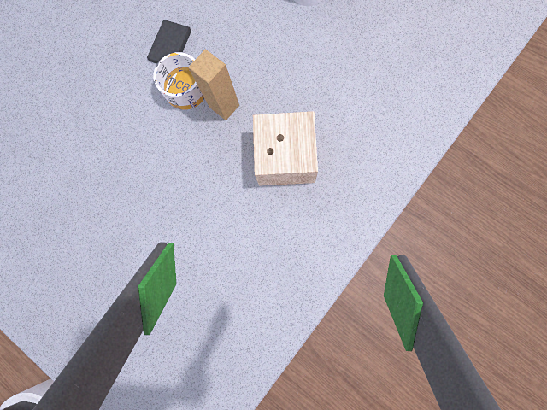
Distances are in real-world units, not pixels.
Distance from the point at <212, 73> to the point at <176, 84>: 5.8 inches
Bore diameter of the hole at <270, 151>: 0.4 inches
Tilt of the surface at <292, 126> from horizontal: 0°
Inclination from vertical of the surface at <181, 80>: 90°
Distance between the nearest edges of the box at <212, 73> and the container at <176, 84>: 0.6 inches
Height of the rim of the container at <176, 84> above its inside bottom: 1.6 inches
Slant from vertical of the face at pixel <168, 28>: 90°
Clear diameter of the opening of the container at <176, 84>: 2.4 inches
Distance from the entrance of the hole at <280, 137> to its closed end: 0.8 inches
